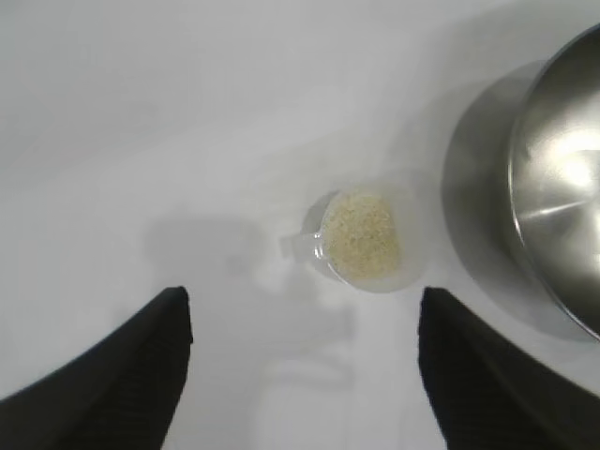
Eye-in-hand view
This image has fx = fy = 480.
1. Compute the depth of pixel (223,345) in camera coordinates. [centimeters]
35.1 centimeters.
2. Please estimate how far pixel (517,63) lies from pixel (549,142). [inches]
2.7 inches.
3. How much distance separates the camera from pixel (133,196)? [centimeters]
36.0 centimeters.
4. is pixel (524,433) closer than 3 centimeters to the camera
No.
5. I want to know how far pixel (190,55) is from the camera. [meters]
0.373 meters.
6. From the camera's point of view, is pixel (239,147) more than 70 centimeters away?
No.
